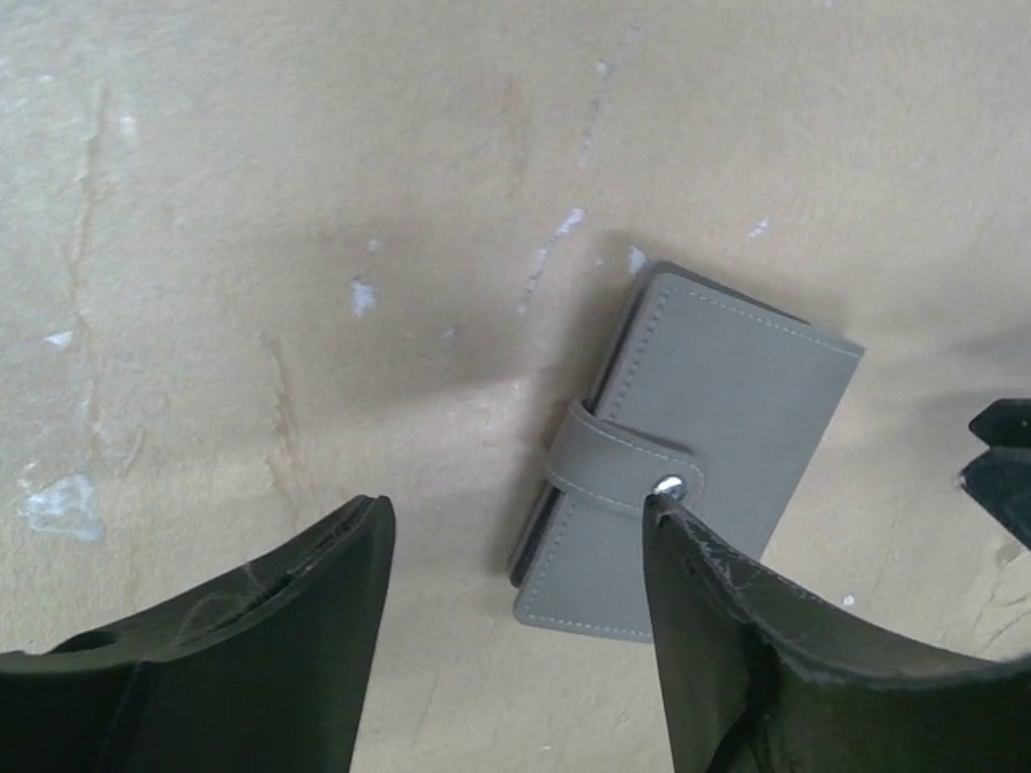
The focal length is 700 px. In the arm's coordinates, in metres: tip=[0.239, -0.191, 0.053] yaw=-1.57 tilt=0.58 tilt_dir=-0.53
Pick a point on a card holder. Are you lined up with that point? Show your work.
Card holder: at (695, 427)
Where the gripper would land: (471, 436)
Offset right in the image ≈ 0.057 m
Offset up in the image ≈ 0.004 m
Image right, in the arm's axes = (cos(yaw), sin(yaw)) = (cos(-1.57), sin(-1.57)) = (0.001, -1.000)
Image up, in the arm's axes = (-sin(yaw), cos(yaw)) = (1.000, 0.001)
Move = offset right · image right + offset up · image up = 0.057 · (0.001, -1.000) + 0.004 · (1.000, 0.001) = (0.004, -0.057) m
Target = tip + move = (0.239, -0.191) + (0.004, -0.057) = (0.243, -0.248) m
Length of the move = √(0.004² + (-0.057)²) = 0.057 m
Lined up (within 0.02 m)? 0.057 ≥ 0.02, so no
